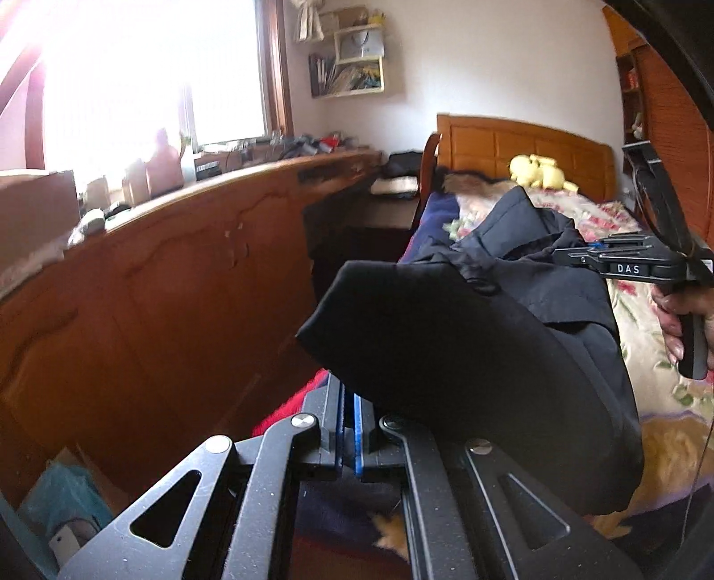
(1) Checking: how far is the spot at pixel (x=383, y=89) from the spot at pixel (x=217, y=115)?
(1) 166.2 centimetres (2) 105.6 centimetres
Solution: 2
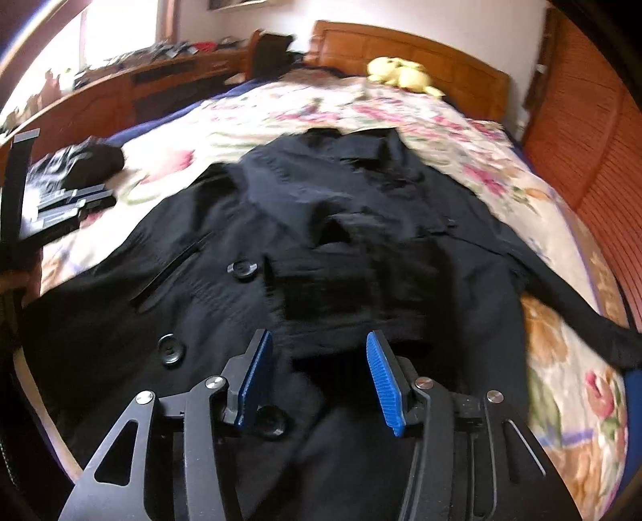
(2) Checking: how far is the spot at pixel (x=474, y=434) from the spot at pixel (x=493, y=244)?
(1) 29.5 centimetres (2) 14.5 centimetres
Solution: 1
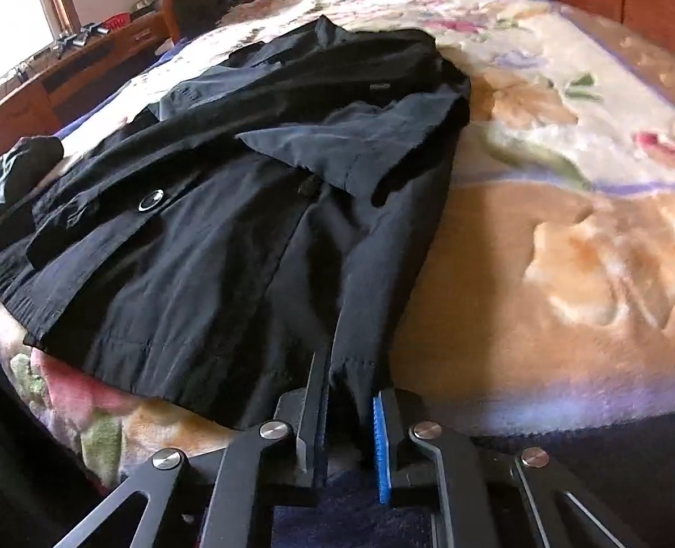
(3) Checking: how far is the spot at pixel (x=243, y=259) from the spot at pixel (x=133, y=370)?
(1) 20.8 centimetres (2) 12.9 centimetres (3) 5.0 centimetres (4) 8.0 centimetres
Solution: 4
